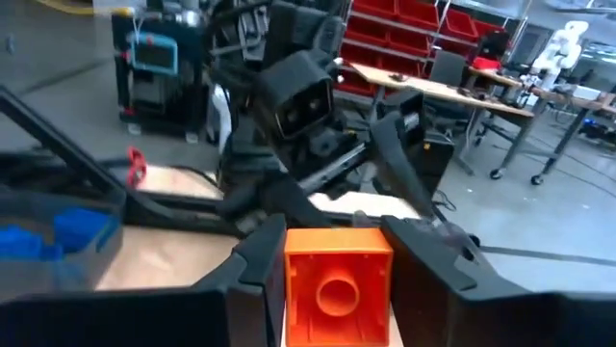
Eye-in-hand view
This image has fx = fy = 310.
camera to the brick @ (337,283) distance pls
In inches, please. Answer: Roughly 3.4 inches.
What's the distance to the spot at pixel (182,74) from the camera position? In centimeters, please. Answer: Roughly 236.1 centimeters.
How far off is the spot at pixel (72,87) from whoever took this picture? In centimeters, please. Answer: Roughly 300.3 centimeters.
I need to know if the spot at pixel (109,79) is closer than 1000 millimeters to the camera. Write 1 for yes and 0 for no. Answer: 0
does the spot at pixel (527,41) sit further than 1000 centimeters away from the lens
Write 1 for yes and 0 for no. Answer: 0
